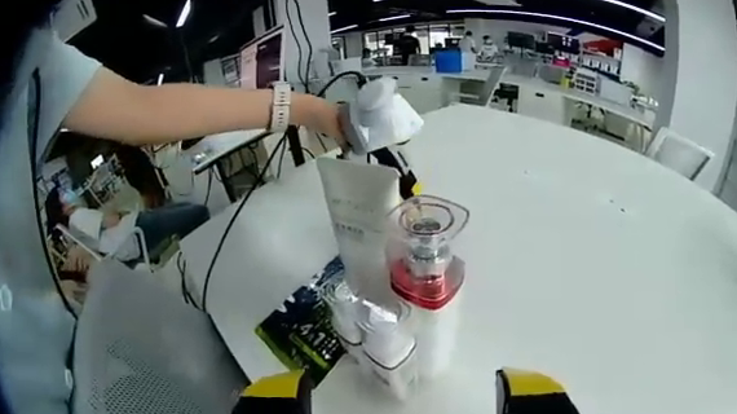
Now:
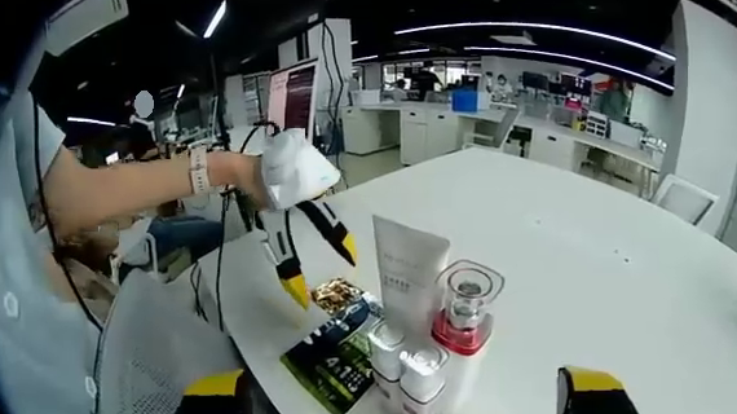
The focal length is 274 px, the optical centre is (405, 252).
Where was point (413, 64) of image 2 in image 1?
[394, 30]
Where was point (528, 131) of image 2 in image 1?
[515, 88]
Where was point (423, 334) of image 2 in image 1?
[383, 287]
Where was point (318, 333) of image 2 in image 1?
[292, 299]
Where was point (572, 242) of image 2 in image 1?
[562, 192]
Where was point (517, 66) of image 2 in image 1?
[502, 27]
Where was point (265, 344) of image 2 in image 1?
[241, 318]
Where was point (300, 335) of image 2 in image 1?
[275, 304]
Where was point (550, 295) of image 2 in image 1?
[540, 246]
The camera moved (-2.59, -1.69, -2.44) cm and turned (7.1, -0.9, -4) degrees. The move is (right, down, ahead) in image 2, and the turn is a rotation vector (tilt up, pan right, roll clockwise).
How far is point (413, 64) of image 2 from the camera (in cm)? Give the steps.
In image 1: (394, 30)
Lens distortion: too large to triangulate
Estimated depth ≈ 475.3 cm
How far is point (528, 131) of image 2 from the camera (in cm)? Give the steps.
In image 1: (515, 88)
Lens distortion: too large to triangulate
Estimated depth ≈ 212.9 cm
